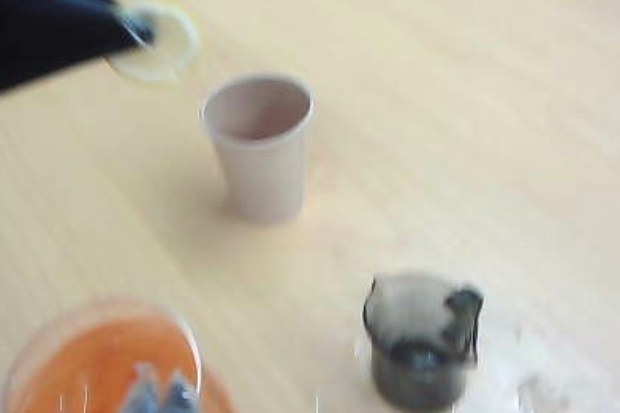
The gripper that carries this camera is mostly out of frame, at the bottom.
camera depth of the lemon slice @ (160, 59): 0.349 meters
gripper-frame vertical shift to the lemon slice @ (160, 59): Down 0.077 meters
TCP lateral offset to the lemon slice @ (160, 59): Left 0.030 meters
